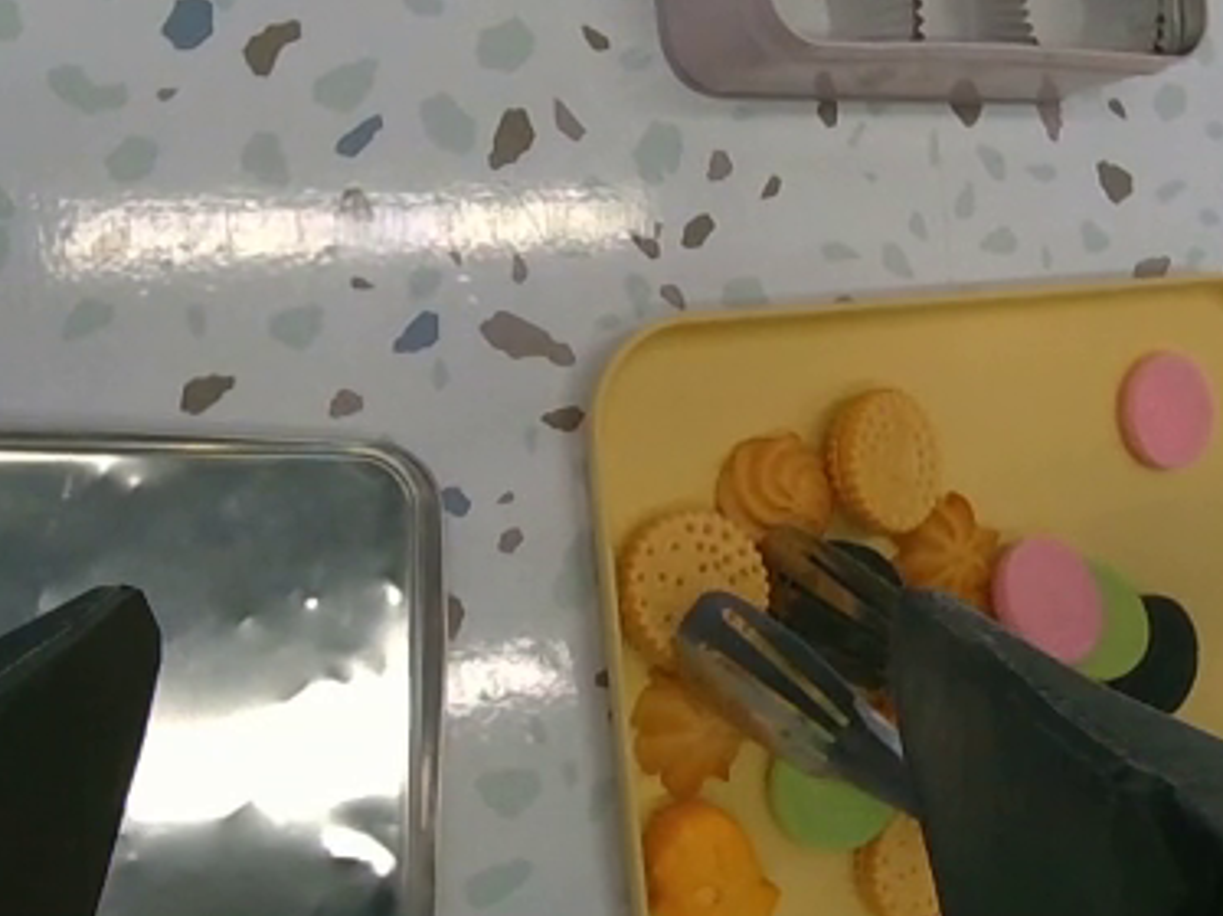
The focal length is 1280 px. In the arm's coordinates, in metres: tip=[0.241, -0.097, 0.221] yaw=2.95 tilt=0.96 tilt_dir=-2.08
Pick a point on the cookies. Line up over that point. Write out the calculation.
Cookies: pixel (878, 462)
Spot straight below the gripper: (223, 529)
Error right in the picture ≈ 0.199 m
Error up in the picture ≈ 0.019 m
Picture right, in the arm's axes = (cos(yaw), sin(yaw)) = (cos(2.95), sin(2.95)) = (-0.982, 0.190)
Picture up, in the arm's axes = (-sin(yaw), cos(yaw)) = (-0.190, -0.982)
Move = error right * picture right + error up * picture up = 0.199 * (-0.982, 0.190) + 0.019 * (-0.190, -0.982) = (-0.199, 0.019) m
Target = tip + move = (0.241, -0.097) + (-0.199, 0.019) = (0.042, -0.078) m
Length of the move = sqrt((-0.199)^2 + 0.019^2) = 0.200 m
Already lined up (within 0.02 m)? 0.200 >= 0.02, so no
